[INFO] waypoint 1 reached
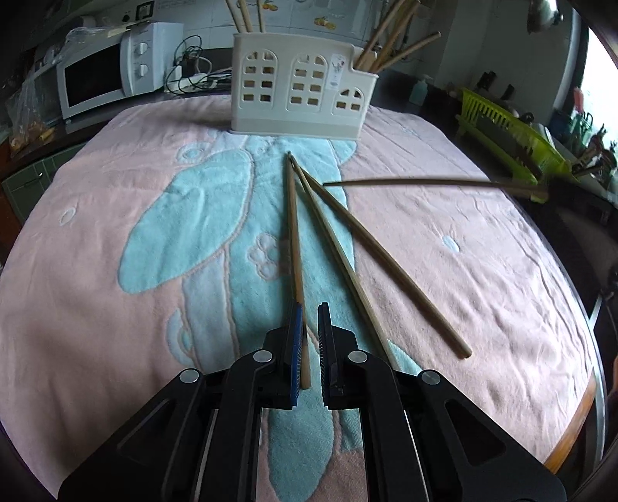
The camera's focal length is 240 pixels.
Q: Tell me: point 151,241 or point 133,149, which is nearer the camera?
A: point 151,241
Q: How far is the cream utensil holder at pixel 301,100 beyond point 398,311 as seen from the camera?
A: around 11.2 cm
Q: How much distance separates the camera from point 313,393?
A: around 11.2 cm
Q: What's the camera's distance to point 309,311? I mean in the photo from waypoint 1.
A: around 14.4 cm
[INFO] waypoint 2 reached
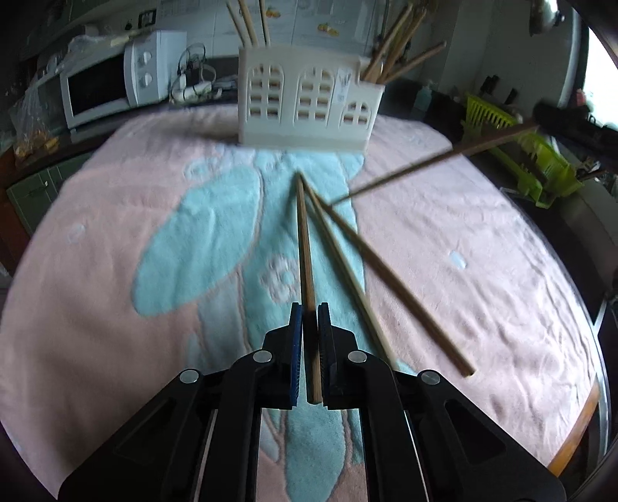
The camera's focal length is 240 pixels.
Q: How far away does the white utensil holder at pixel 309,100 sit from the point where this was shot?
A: around 25.7 cm
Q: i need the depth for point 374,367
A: around 7.3 cm
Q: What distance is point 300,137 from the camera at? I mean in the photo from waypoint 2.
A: around 29.5 cm
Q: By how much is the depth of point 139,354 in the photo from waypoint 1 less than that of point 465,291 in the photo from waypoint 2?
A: 8.3 cm
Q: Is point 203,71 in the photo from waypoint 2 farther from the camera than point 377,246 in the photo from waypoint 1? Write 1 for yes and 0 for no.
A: 1
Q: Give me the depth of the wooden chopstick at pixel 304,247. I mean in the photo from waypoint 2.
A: around 17.1 cm
